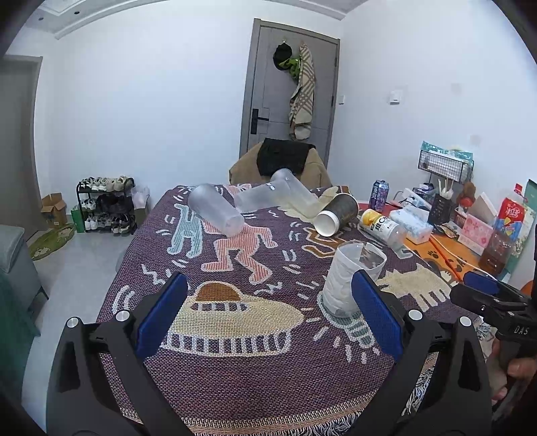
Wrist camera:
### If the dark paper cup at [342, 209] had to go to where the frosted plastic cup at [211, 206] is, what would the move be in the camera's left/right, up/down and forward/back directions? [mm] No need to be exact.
Left: 317 mm; up: 6 mm; back: 32 mm.

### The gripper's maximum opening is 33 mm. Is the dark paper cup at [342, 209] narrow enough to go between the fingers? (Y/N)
N.

